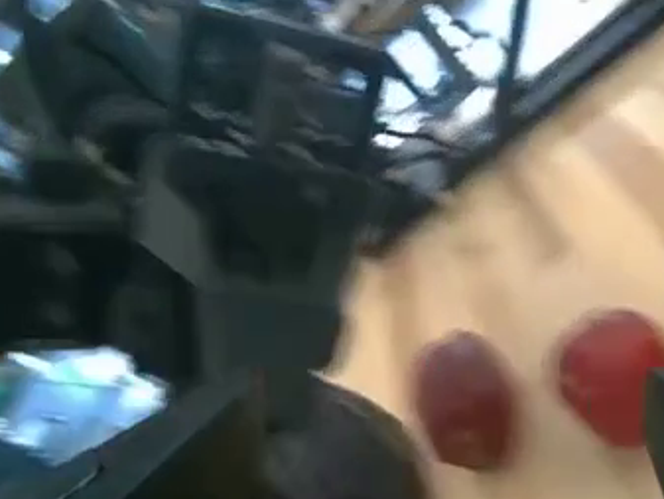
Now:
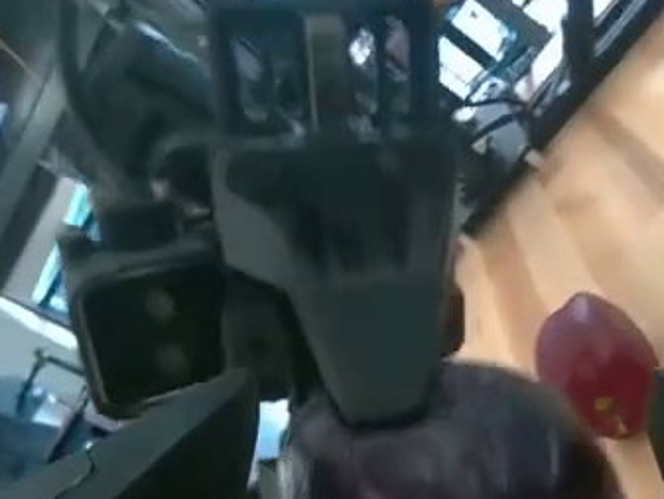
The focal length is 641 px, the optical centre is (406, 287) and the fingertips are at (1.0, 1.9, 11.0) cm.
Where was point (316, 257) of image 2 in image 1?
[226, 261]
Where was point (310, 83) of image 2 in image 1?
[260, 102]
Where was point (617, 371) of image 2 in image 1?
[486, 407]
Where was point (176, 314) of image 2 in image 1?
[75, 274]
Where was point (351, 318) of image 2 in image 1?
[246, 323]
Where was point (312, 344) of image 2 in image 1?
[202, 337]
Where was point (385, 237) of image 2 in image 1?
[293, 258]
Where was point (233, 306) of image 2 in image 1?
[130, 280]
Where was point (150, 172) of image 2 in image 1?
[82, 134]
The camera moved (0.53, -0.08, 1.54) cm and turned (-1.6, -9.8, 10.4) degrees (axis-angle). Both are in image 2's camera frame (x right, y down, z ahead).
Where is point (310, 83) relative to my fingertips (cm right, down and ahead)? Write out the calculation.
In image 1: (260, 102)
Lens distortion: small
Corrected for the turn = (260, 102) rotated by (1.6, 9.8, -10.4) degrees = (339, 107)
Parallax in x = 339 − 310 = 29 px
Pixels from centre = 339 − 406 = -67 px
Depth = (focal length × move right − pixels from centre × move ahead) ÷ parallax = (641 × 0.53 − (-67) × 1.54) ÷ 29 = (339.73 − (-103.18)) ÷ 29 = 442.91 ÷ 29 = 15.3 cm
Right of the camera = (x − centre x) × depth ÷ focal length = (310 − 406) × 15.3 ÷ 641 = -2.3 cm
Down from the camera = (y − centre y) × depth ÷ focal length = (83 − 287) × 15.3 ÷ 641 = -4.9 cm
Offset = (right, down, depth) − fingertips = (-2.3, -4.9, 15.3) − (1.0, 1.9, 11.0) = (-3.3, -6.8, 4.3) cm
Between the fingers? no
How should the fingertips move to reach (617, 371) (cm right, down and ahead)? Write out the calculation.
In image 1: (486, 407)
Lens distortion: small
Corrected for the turn = (486, 407) rotated by (1.6, 9.8, -10.4) degrees = (620, 366)
Parallax in y = 366 − 371 = -5 px, too small to triangulate
Depth by eye ≈ 32.4 cm
Right of the camera = (x − centre x) × depth ÷ focal length = (617 − 406) × 32.4 ÷ 641 = 10.7 cm
Down from the camera = (y − centre y) × depth ÷ focal length = (371 − 287) × 32.4 ÷ 641 = 4.2 cm
Offset = (right, down, depth) − fingertips = (10.7, 4.2, 32.4) − (1.0, 1.9, 11.0) = (9.7, 2.3, 21.4) cm
Between the fingers? no
